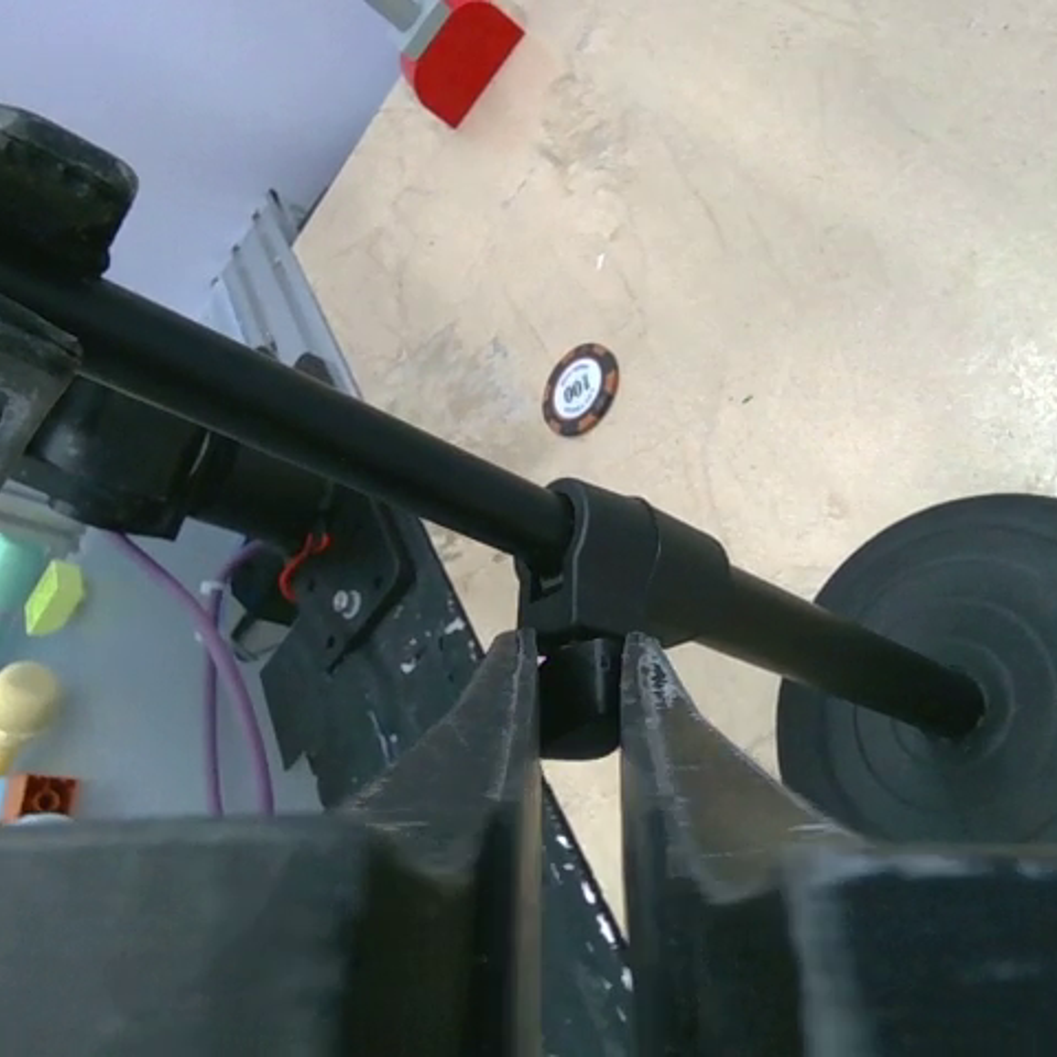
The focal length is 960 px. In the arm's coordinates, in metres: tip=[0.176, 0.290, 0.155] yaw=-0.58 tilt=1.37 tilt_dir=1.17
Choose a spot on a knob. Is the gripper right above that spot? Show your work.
Knob: pixel (582, 710)
Going straight down, the gripper lands at: (957, 840)
Offset right in the picture ~ 0.007 m, after correcting for the viewing angle (in raw pixels, the point is left of the landing spot)
Offset up in the picture ~ -0.003 m
Picture right, in the arm's axes = (cos(yaw), sin(yaw)) = (cos(-0.58), sin(-0.58)) = (0.836, -0.548)
Picture up, in the arm's axes = (-sin(yaw), cos(yaw)) = (0.548, 0.836)
Move = offset right * picture right + offset up * picture up = 0.007 * (0.836, -0.548) + (-0.003) * (0.548, 0.836) = (0.004, -0.006) m
Goal = tip + move = (0.176, 0.290) + (0.004, -0.006) = (0.180, 0.284) m
Length of the move = sqrt(0.004**2 + (-0.006)**2) = 0.007 m
Lined up (within 0.02 m)? 0.007 < 0.02, so yes
